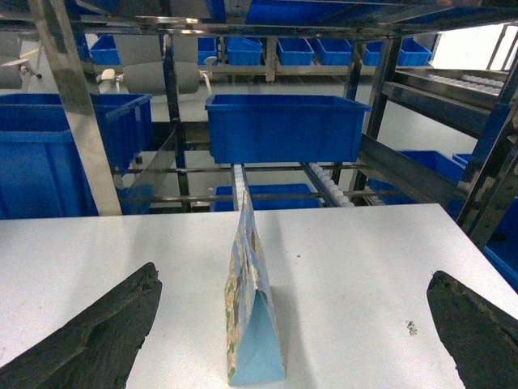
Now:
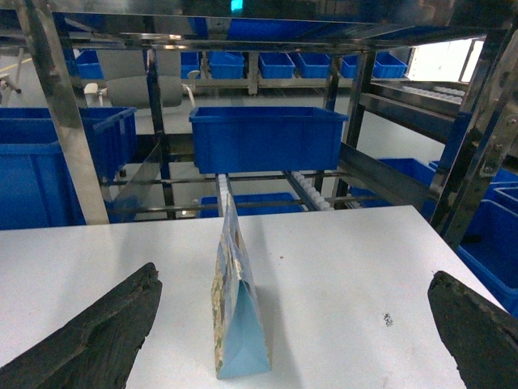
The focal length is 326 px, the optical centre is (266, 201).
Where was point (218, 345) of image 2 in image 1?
[231, 350]
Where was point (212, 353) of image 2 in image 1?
[224, 358]
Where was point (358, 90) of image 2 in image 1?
[381, 78]
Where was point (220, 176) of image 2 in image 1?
[236, 166]
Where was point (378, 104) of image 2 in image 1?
[401, 94]
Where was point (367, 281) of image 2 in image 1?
[389, 285]
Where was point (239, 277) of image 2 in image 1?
[256, 286]
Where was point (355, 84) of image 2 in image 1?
[378, 72]
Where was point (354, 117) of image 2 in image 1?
[375, 106]
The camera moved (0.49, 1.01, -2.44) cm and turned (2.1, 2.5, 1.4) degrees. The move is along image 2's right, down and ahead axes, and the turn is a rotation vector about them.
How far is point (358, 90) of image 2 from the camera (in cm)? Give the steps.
Same point in image 1: (381, 78)
Lens distortion: small
Without the rotation = (381, 78) rotated by (-2.1, -2.5, -1.4) degrees = (361, 91)
Disparity in x = 361 - 358 = 3 px, too small to triangulate
Estimated depth ≈ 116.4 cm
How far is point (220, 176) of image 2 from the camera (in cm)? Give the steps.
Same point in image 1: (236, 166)
Lens distortion: small
Without the rotation = (236, 166) rotated by (-2.1, -2.5, -1.4) degrees = (221, 179)
Disparity in y = 179 - 176 = 3 px, too small to triangulate
Estimated depth ≈ 96.4 cm
